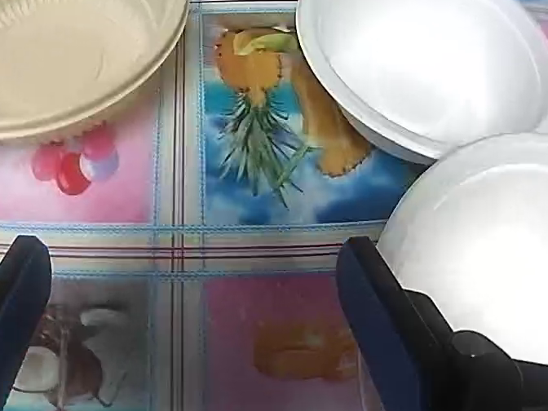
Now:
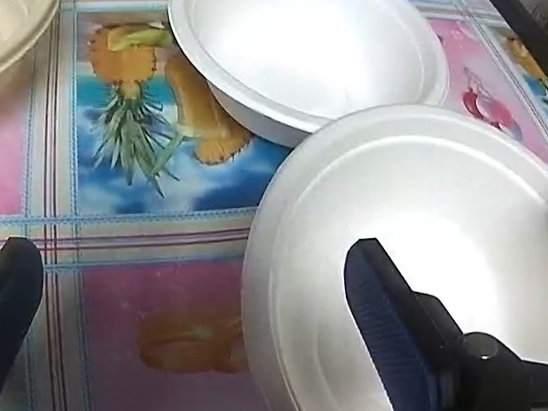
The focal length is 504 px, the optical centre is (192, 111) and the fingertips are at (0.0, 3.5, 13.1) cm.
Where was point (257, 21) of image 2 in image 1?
[381, 31]
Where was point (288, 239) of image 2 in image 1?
[407, 260]
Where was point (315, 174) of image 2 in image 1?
[437, 200]
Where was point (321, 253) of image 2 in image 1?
[433, 273]
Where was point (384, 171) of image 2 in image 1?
[498, 196]
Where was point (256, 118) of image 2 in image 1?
[379, 137]
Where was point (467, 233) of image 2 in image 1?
out of view
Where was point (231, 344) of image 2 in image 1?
[340, 354]
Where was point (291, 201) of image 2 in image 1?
[412, 224]
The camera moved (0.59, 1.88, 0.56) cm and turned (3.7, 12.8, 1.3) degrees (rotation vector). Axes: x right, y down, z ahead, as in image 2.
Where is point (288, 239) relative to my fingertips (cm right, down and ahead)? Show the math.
In image 1: (407, 260)
Lens distortion: too large to triangulate
Depth by eye ≈ 13.9 cm
Right of the camera ≈ 2.7 cm
Down from the camera ≈ 3.7 cm
From the fingertips = (right, down, depth) - fingertips = (2.7, 3.7, 13.9) - (0.0, 3.5, 13.1) = (2.7, 0.2, 0.8) cm
Between the fingers? maybe
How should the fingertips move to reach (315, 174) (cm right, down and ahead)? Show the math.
In image 1: (437, 200)
Lens distortion: too large to triangulate
Depth by eye ≈ 15.1 cm
Right of the camera ≈ 3.8 cm
Down from the camera ≈ 2.0 cm
From the fingertips = (right, down, depth) - fingertips = (3.8, 2.0, 15.1) - (0.0, 3.5, 13.1) = (3.8, -1.5, 2.0) cm
Between the fingers? no
